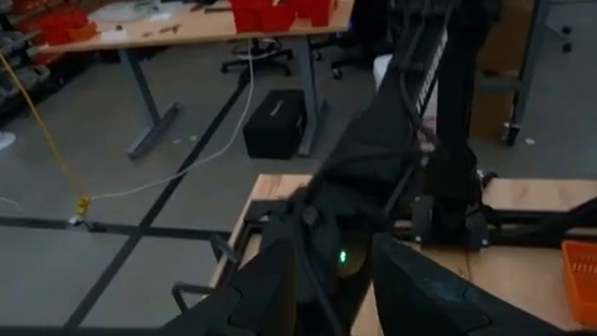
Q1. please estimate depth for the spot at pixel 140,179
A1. 2.506 metres from the camera.

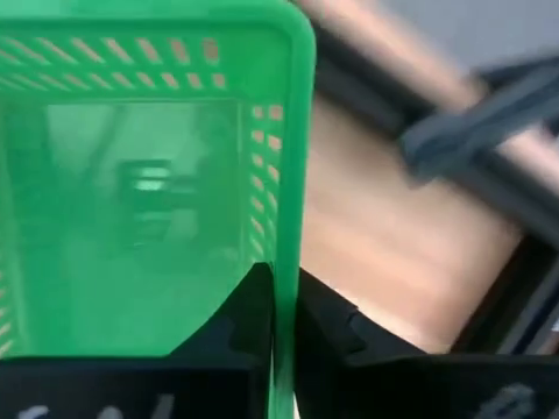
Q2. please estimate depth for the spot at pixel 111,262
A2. 0.155 metres from the camera.

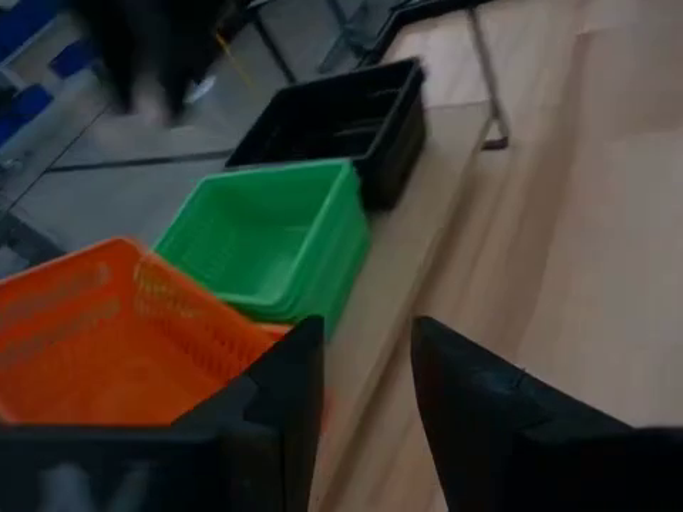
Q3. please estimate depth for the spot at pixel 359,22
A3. 2.947 metres from the camera.

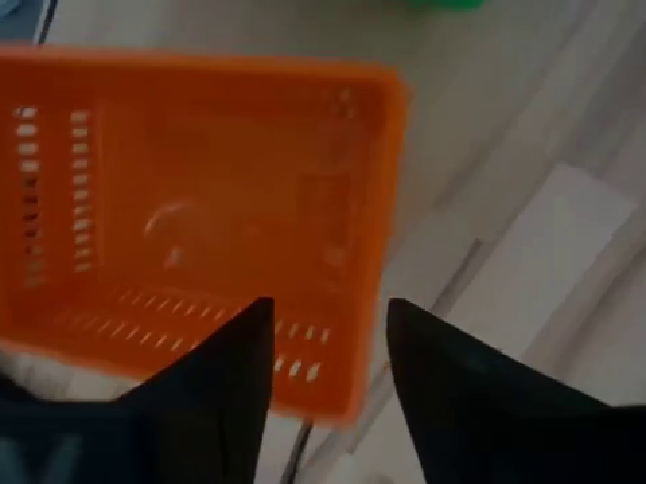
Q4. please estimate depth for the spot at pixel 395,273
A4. 0.236 metres from the camera.

